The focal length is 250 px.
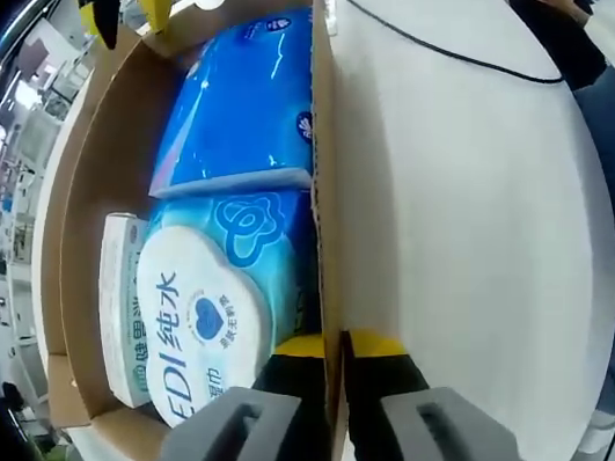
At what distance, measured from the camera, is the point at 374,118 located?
152 mm

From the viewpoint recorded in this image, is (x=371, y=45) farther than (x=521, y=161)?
Yes

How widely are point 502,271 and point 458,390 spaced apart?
8.1cm

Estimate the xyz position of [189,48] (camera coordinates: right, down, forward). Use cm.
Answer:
(-10.4, -14.8, 14.3)

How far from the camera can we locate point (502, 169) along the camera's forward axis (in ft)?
0.402

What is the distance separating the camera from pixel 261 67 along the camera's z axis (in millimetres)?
108

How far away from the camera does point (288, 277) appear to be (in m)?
0.093

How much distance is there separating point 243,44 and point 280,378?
0.172m

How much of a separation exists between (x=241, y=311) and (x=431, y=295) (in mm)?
103

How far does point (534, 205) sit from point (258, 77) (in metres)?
0.191

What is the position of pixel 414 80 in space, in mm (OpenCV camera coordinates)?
(80, -117, 150)

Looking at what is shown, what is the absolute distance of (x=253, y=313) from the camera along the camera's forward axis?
8.3cm

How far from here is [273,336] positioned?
86 mm

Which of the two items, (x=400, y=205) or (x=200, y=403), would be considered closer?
(x=200, y=403)

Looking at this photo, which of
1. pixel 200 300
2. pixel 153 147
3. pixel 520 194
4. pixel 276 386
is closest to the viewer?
pixel 276 386

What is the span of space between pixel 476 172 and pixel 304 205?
116mm

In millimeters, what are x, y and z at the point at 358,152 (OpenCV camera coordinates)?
(32, -51, 150)

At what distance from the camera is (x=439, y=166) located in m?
0.135

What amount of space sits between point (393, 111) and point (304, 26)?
0.086 m

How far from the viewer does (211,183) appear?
0.351 ft

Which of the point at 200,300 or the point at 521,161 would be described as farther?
the point at 521,161

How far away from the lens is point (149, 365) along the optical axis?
91mm

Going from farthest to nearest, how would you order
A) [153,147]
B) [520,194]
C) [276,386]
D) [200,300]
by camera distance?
[153,147] > [520,194] > [200,300] > [276,386]
